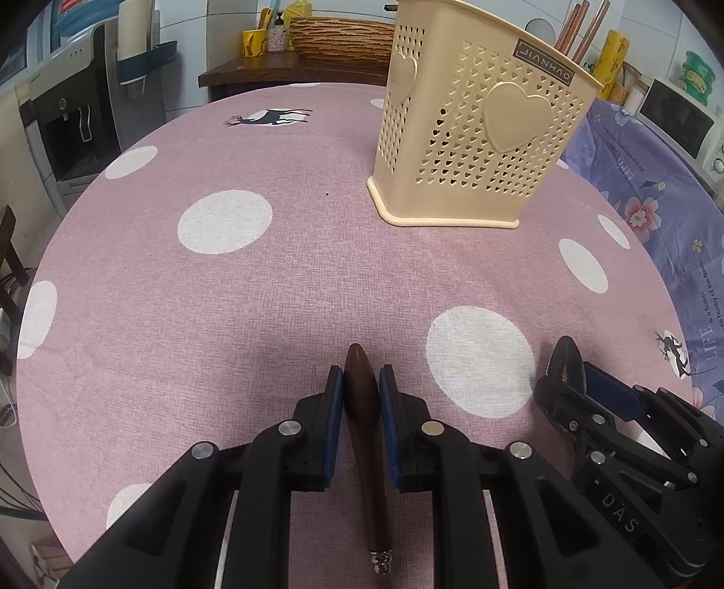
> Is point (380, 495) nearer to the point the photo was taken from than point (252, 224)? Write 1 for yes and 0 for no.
1
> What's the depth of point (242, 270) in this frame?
6.1 in
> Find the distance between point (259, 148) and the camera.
9.6 in
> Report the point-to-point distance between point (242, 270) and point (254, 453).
4.5 in
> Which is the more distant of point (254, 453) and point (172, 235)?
point (172, 235)
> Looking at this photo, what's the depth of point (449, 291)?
6.7 in
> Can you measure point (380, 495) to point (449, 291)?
4.8 in
